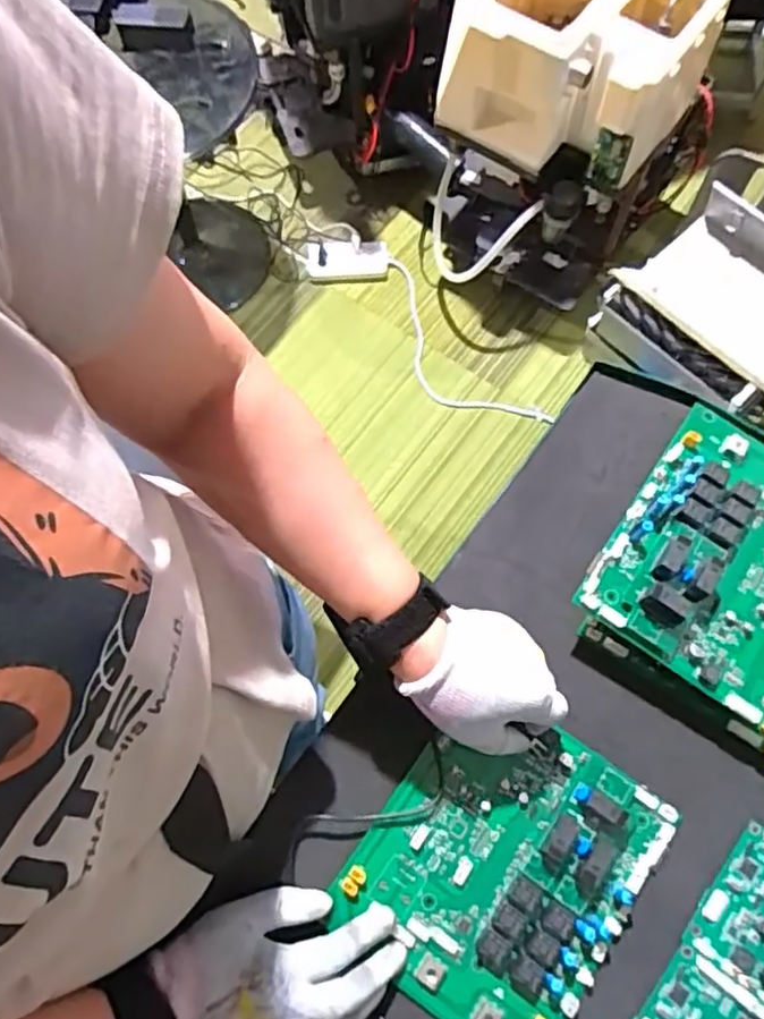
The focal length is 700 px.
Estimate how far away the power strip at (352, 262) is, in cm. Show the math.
Edge pixels: (303, 262), (391, 262)
True size ~ 21.1 cm
Apparent size = 391 - 303 = 88 px
Distance = focal length * true size / apparent size = 700 * 21.1 / 88 = 167.8 cm
